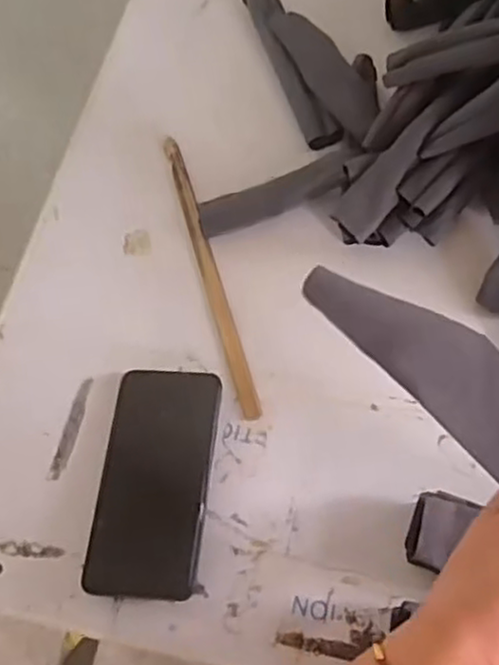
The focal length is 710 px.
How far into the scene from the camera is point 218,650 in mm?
488

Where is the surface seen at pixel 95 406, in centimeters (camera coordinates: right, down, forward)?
(-11.6, 5.8, 56.7)

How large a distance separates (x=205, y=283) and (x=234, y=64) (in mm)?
226

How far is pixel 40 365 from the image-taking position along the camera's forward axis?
58.0 centimetres

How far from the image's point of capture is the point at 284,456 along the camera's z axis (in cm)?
53.0

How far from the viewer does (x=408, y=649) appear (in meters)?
0.319

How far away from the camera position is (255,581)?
1.643ft

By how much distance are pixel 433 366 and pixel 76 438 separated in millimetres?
326

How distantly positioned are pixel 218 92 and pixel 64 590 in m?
0.444

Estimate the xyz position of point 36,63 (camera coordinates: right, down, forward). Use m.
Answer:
(-0.521, -0.674, 1.864)

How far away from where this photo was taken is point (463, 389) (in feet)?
1.062

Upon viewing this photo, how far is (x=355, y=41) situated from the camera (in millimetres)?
674

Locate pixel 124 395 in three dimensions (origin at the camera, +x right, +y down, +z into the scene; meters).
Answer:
(-0.093, 0.049, 0.558)

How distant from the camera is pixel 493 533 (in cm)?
31.7

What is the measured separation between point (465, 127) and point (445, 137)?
17 mm

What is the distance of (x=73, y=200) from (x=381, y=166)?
0.273 meters

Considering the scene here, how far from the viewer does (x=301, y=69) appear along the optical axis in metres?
0.641

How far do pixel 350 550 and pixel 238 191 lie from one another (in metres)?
0.318
